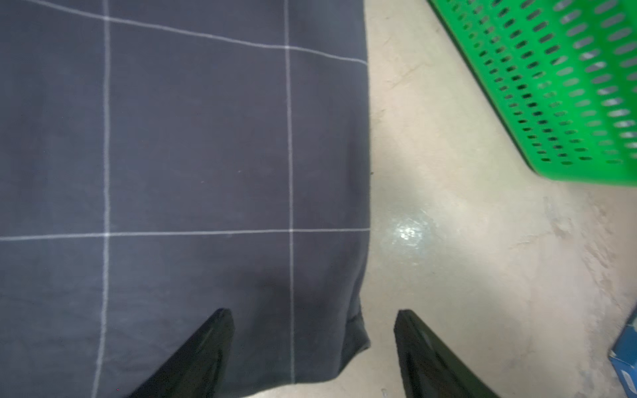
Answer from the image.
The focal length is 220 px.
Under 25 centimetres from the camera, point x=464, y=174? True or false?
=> True.
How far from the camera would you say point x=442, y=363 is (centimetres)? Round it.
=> 7 centimetres.
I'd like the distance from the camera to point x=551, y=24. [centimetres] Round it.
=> 14 centimetres.
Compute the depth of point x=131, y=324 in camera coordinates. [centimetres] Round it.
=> 11 centimetres.
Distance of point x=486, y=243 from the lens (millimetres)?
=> 187 millimetres.
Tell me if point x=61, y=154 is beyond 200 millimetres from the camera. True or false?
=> False.
